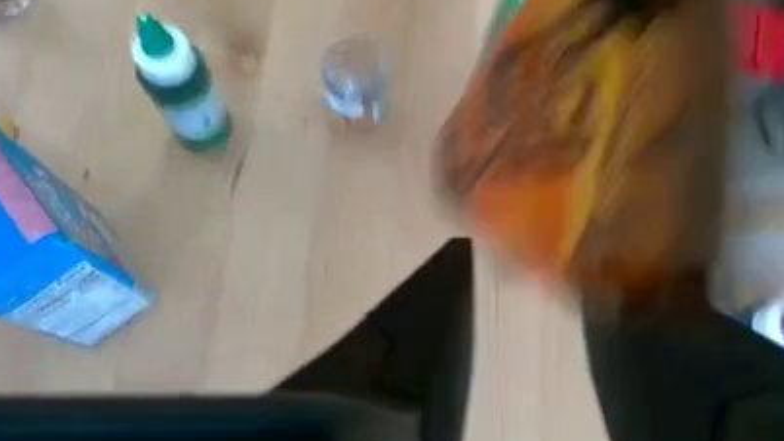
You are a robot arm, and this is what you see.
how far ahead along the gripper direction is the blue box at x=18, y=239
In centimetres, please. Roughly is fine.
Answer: 12 centimetres.
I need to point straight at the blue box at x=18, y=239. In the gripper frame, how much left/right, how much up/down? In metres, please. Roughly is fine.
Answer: Left: 0.19 metres; down: 0.06 metres.
